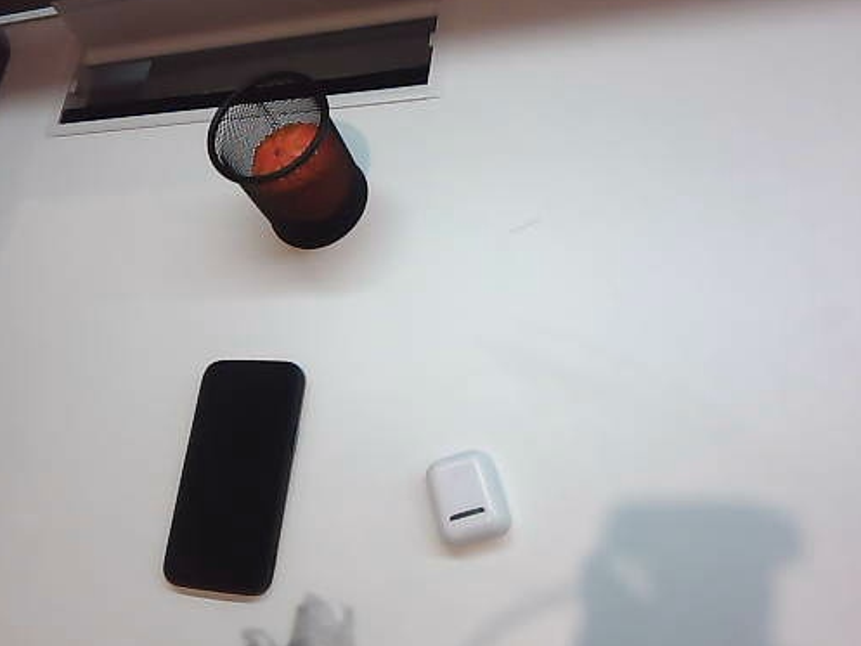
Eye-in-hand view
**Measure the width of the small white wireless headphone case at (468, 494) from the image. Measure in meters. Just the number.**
0.043

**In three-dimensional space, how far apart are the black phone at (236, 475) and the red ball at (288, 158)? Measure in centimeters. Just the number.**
22.6

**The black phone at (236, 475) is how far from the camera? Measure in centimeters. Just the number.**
55.0

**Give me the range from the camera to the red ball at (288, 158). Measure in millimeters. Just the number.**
557

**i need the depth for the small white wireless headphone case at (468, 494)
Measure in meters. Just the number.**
0.478

